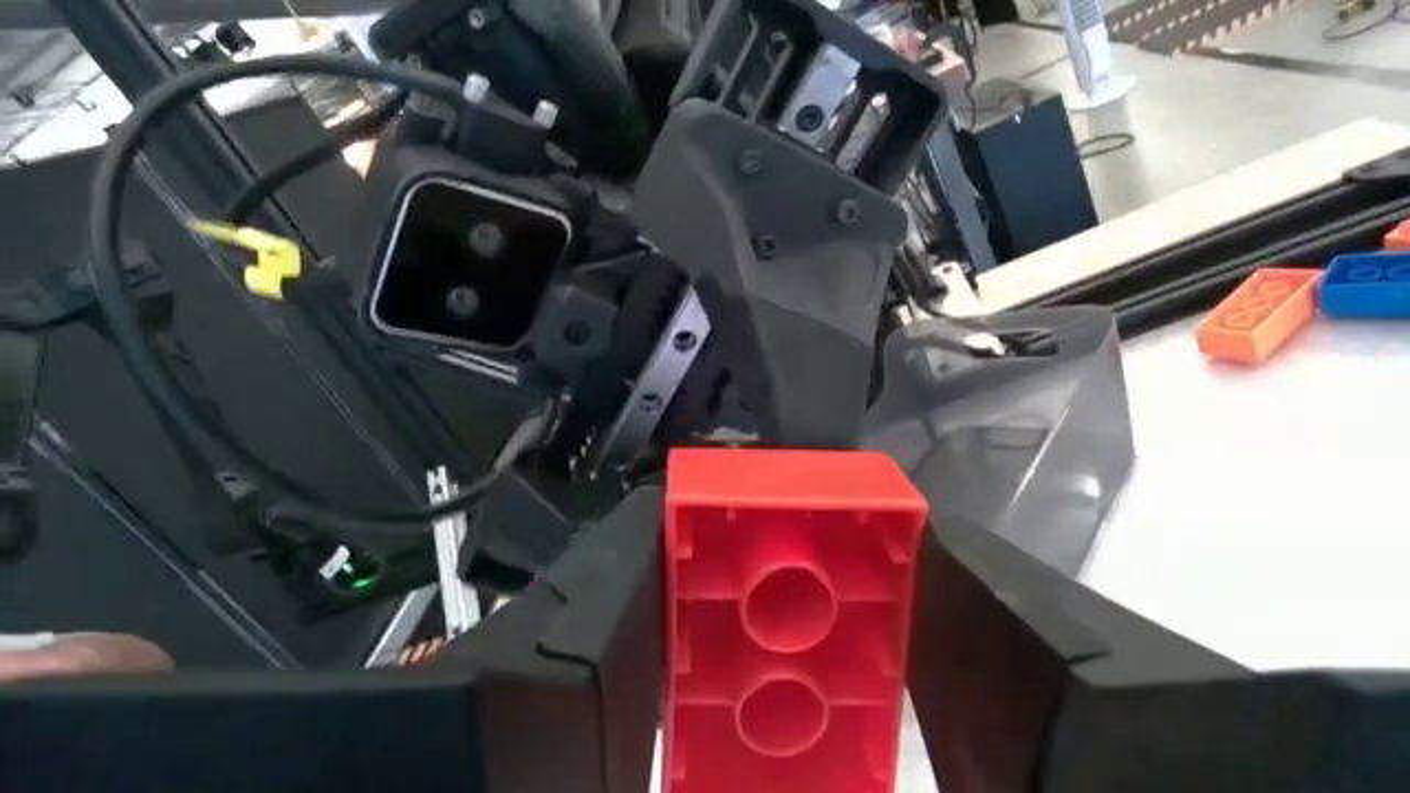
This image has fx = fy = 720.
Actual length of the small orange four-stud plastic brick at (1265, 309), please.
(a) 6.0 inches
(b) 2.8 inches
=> b
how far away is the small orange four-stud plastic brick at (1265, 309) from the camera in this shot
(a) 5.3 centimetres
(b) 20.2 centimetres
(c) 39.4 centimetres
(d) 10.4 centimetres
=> c
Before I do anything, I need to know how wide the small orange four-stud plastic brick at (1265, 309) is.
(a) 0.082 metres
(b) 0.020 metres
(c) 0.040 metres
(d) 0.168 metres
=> c
